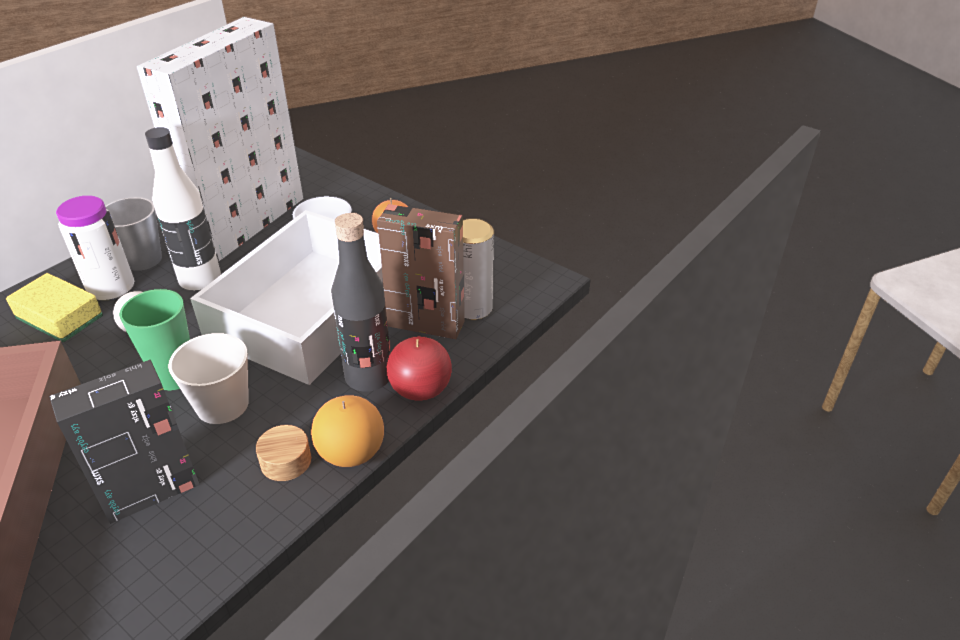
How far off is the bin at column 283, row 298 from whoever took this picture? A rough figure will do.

110 cm

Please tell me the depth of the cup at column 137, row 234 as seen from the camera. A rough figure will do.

111 cm

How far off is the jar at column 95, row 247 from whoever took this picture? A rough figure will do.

104 cm

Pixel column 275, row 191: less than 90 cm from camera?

No

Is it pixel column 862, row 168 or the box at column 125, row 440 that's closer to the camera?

The box at column 125, row 440

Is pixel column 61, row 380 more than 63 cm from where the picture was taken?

Yes

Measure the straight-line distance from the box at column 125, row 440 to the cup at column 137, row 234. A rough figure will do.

44 cm

